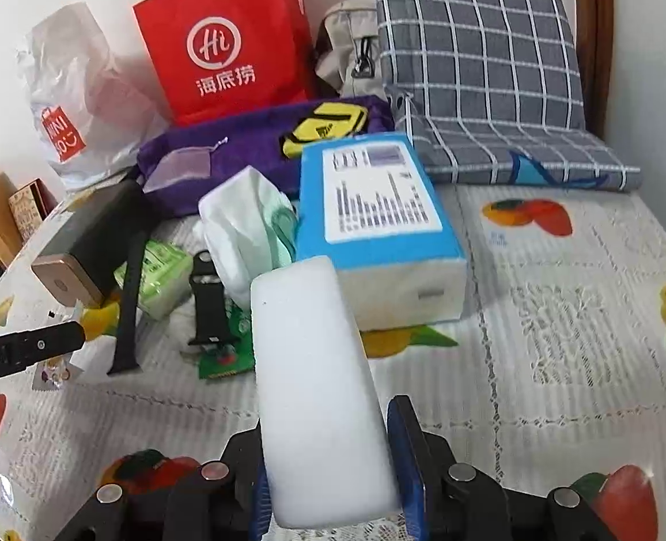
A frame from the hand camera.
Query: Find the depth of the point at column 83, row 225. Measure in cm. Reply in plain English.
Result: Roughly 27.0cm from the viewpoint.
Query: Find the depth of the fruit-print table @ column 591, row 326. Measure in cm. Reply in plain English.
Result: Roughly 18.5cm from the viewpoint.
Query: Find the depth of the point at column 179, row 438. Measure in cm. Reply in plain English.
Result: Roughly 17.8cm from the viewpoint.
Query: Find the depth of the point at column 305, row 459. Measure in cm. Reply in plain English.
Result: Roughly 8.2cm from the viewpoint.
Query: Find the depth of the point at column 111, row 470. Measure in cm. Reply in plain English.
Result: Roughly 16.4cm from the viewpoint.
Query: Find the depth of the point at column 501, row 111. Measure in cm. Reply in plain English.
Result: Roughly 37.7cm from the viewpoint.
